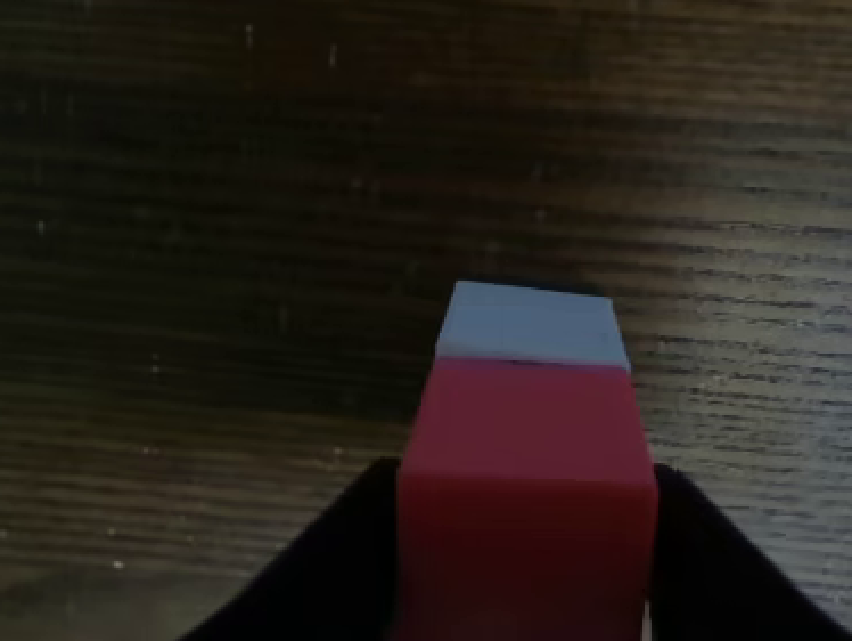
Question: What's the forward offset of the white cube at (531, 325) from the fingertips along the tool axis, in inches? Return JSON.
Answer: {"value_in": 0.8}

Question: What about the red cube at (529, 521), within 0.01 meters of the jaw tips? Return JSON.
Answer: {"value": false}

